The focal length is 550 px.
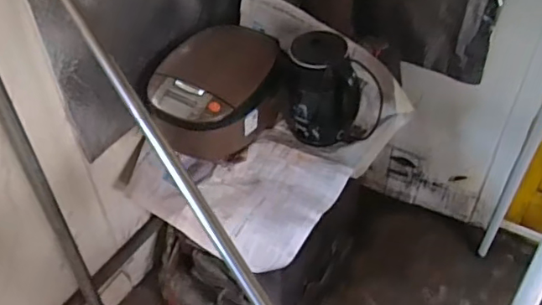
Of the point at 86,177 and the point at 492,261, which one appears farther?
the point at 492,261

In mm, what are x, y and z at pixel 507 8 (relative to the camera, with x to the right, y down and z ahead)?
(601, -366, 1412)

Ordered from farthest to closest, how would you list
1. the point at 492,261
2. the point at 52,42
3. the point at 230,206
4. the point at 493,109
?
the point at 492,261 > the point at 493,109 > the point at 230,206 > the point at 52,42

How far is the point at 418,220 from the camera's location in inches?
82.16

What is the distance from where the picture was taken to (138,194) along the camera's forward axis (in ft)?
4.405

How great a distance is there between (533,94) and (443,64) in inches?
10.16

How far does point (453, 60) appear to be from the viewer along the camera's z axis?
1.601 metres

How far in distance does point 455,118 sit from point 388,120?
39.7cm

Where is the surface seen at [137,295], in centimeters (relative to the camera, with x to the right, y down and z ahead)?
(-42.8, 45.8, 177.6)

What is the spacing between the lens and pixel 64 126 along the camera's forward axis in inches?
49.96

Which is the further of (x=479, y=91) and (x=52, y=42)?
(x=479, y=91)

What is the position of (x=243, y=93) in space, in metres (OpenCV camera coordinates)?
(-0.063, -0.136, 1.275)

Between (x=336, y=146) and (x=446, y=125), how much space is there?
52.3cm

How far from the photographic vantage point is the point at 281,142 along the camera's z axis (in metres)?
1.424

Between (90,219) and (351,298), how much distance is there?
877mm

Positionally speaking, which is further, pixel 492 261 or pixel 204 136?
pixel 492 261

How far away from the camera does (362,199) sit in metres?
2.189

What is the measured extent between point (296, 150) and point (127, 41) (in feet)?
1.623

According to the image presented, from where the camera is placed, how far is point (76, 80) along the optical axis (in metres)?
1.243

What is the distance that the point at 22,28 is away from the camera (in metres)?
1.083

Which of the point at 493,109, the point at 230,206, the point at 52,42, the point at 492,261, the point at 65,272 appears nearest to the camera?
the point at 52,42

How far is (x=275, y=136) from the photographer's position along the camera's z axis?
144.5 centimetres

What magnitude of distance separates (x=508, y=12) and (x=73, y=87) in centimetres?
108.3
